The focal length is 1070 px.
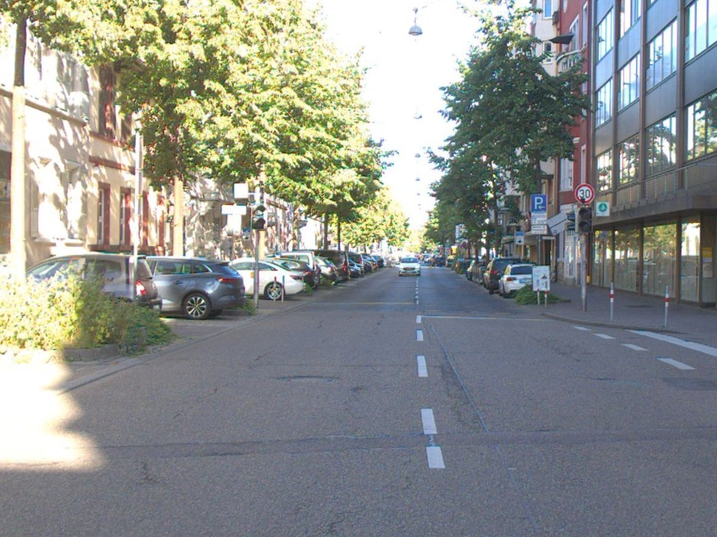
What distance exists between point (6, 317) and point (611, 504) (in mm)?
11084

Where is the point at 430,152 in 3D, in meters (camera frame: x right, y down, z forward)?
(4.30, -6.64, 63.55)

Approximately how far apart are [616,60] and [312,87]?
45.7 ft

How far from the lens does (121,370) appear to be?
14531 mm

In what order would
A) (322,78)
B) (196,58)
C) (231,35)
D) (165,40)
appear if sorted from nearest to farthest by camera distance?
(231,35) → (196,58) → (165,40) → (322,78)

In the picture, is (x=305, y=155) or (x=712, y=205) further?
(x=305, y=155)

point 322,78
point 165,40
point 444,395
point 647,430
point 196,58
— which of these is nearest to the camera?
point 647,430

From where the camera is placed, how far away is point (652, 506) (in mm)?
6620

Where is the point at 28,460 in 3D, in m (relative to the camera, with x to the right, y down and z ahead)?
(-2.42, 1.35, 8.11)

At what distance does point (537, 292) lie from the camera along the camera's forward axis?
125ft

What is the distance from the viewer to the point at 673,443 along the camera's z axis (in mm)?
8808

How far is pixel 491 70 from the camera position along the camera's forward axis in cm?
3923

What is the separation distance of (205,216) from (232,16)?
2844 cm

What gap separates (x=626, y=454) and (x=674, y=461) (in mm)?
389

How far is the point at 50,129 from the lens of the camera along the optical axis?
108 ft

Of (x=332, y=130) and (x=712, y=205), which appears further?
(x=332, y=130)

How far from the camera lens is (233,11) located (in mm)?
25551

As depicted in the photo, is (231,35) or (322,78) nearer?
(231,35)

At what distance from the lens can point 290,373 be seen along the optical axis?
13888 mm

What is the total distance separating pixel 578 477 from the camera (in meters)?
7.39

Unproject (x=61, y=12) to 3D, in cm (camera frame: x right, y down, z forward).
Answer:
(-445, -366, 1640)

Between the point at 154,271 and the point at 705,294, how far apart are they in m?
18.0

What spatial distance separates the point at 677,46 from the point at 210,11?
1690 centimetres
